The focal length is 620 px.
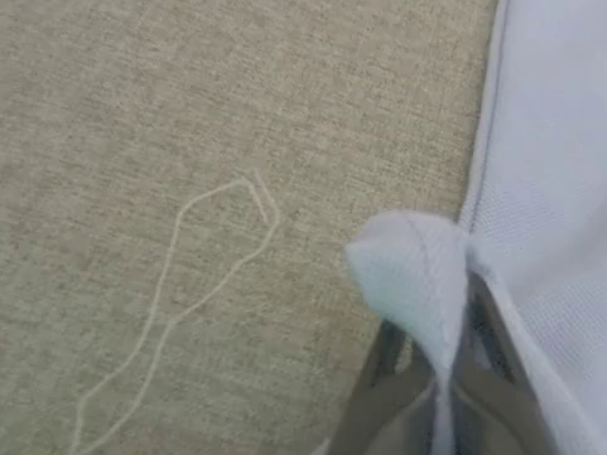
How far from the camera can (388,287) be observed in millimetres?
87

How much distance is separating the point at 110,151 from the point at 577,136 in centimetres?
11.9

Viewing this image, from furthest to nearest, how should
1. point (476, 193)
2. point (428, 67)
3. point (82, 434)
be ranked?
1. point (428, 67)
2. point (476, 193)
3. point (82, 434)

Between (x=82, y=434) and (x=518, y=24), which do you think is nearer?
(x=82, y=434)

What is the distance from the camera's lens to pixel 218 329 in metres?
0.13

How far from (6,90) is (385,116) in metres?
0.09

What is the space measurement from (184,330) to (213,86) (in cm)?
6.4

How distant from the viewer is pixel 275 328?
127 millimetres

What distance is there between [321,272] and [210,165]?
36 millimetres

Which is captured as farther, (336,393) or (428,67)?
(428,67)

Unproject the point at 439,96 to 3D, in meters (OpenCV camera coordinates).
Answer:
(0.037, -0.036, 0.165)

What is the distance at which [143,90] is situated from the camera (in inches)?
6.10

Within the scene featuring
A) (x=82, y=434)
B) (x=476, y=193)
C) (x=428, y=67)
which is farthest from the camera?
(x=428, y=67)

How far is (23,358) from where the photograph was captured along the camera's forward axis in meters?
0.12

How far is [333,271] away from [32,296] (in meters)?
0.06

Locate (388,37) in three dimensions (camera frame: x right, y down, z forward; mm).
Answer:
(24, -55, 175)

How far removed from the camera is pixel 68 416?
116mm

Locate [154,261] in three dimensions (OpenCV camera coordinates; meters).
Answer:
(-0.029, 0.007, 0.132)

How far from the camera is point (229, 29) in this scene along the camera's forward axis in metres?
0.17

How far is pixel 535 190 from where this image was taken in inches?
5.93

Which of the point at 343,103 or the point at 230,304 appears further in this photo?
the point at 343,103

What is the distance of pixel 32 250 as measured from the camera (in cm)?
13.1

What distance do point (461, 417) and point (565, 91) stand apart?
129 mm
